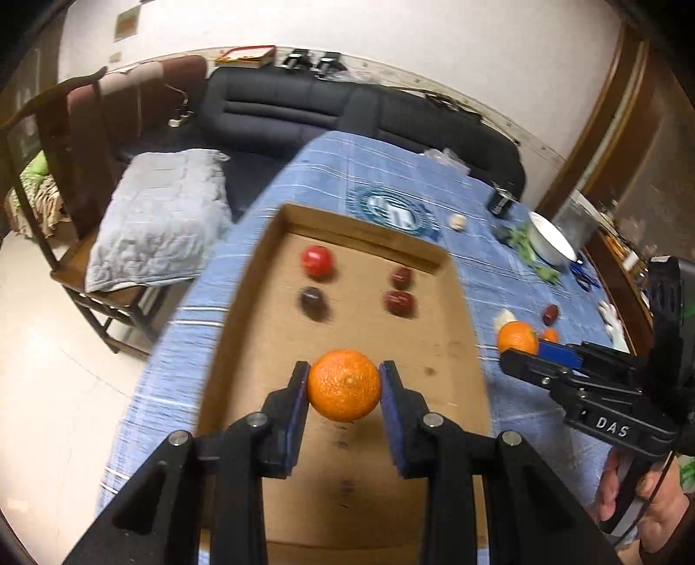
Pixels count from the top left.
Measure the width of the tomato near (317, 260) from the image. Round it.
3 centimetres
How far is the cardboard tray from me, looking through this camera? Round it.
14 centimetres
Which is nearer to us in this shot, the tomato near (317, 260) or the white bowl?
the tomato
